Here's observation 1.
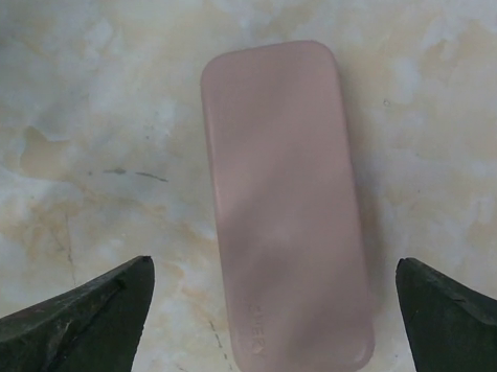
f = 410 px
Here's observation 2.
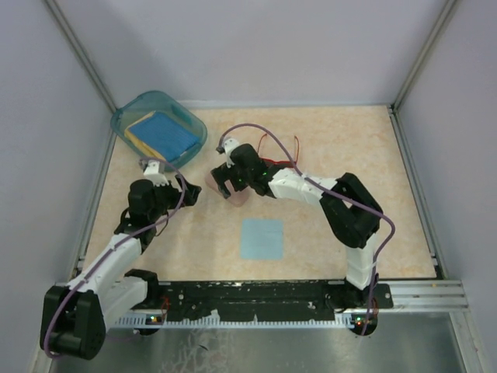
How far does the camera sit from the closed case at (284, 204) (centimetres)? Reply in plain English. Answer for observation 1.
19.5cm, roughly.
